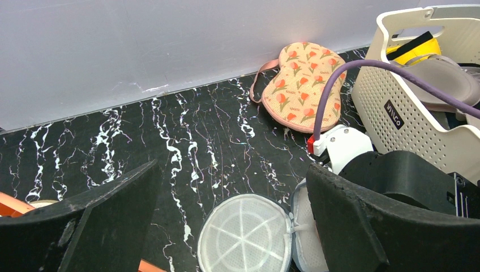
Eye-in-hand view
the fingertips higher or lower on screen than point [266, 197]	Higher.
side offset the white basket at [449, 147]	12 inches to the right.
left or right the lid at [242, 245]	Right.
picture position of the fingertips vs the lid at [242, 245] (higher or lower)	Higher.
